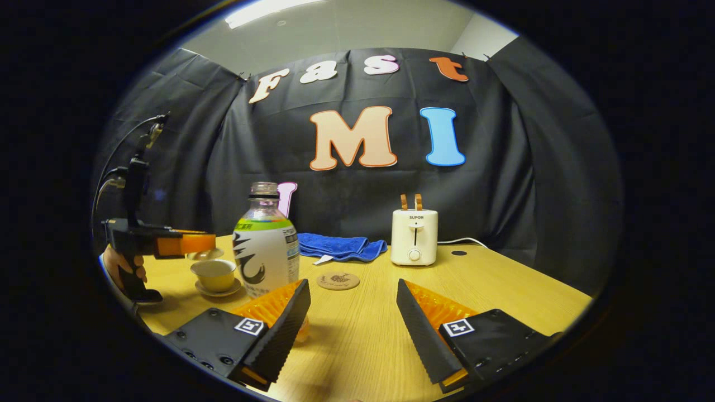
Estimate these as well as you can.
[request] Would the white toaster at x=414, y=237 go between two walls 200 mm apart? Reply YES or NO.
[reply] YES.
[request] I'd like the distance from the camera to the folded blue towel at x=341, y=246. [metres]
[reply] About 0.630 m.
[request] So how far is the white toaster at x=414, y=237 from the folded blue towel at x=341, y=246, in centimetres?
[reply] About 28.6 cm.
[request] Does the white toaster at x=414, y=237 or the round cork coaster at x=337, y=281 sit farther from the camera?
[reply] The white toaster.
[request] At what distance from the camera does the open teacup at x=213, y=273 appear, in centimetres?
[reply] About 19.9 cm.
